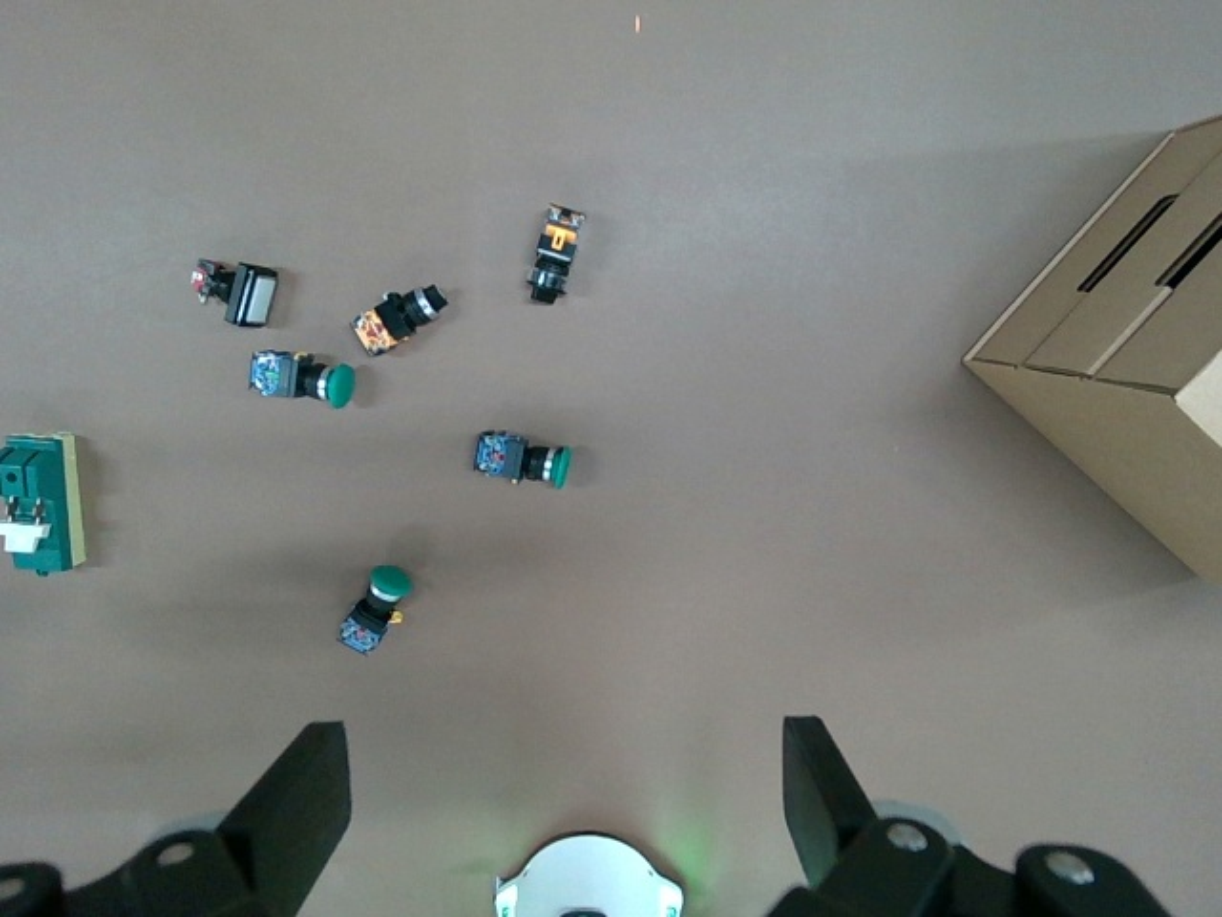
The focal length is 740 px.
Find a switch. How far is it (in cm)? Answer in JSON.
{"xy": [37, 505], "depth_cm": 62.8}
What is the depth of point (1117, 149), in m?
0.599
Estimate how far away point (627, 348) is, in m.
0.636
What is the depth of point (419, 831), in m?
0.737
